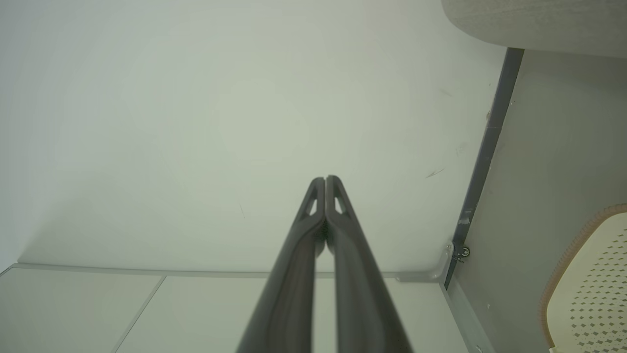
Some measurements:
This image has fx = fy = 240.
From the viewpoint of this photo, the pale wall at pixel (196, 123) is 0.767 m away.
A string stretched from the small caster at pixel (464, 252) to the grey rail at pixel (421, 276) would measure 0.222 m.
The grey rail at pixel (421, 276) sits 1.112 m from the camera.
The real-world distance between the dark skirting strip at pixel (485, 147) and the spot at (150, 64) is approximately 1.061 m.
The estimated distance from the seat at pixel (539, 22) to the basket at pixel (573, 255) is 0.367 m.
From the lens, the dark skirting strip at pixel (485, 147) is about 0.796 m away.
